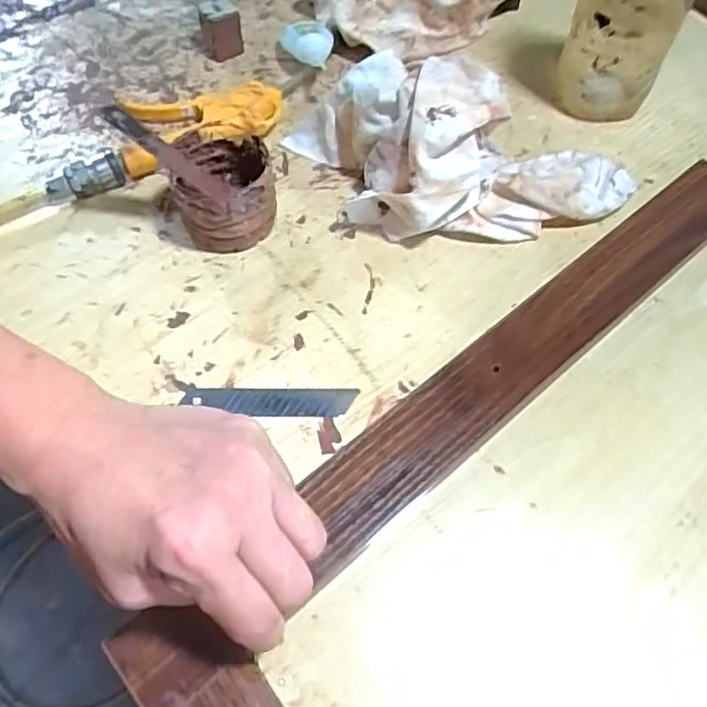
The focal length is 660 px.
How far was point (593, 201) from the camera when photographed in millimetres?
434

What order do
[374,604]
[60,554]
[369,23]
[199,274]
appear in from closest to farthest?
[374,604] → [199,274] → [369,23] → [60,554]

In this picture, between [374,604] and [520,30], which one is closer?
[374,604]

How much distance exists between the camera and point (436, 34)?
54.0 cm

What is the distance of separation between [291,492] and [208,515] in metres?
0.041

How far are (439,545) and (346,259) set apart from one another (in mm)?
192

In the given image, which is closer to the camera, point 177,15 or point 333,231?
point 333,231

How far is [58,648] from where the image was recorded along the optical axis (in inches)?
45.18

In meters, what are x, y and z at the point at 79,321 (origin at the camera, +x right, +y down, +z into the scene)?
(-0.167, -0.020, 0.400)

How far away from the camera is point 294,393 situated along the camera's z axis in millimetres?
375

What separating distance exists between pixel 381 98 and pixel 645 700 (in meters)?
0.353

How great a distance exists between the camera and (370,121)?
1.378ft

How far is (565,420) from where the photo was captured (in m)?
0.363

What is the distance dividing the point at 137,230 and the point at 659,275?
336 mm

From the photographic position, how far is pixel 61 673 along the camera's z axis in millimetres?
1127

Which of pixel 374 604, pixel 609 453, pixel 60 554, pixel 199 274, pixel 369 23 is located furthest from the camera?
pixel 60 554

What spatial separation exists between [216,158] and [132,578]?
28.6cm

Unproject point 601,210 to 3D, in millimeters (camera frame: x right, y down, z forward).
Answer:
(165, -95, 438)

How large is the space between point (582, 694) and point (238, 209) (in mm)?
310

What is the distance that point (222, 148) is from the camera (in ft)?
1.414

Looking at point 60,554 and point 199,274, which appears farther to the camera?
point 60,554

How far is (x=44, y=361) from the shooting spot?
0.271 metres

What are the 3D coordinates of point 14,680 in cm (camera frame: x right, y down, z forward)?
(-57.9, 55.9, 112.2)
